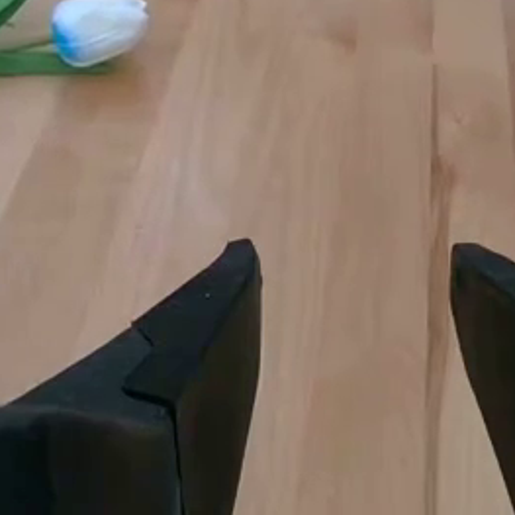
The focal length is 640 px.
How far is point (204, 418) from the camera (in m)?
0.069
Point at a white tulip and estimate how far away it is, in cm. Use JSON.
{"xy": [98, 18], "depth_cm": 29.7}
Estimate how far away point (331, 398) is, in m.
0.251
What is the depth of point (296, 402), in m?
0.248
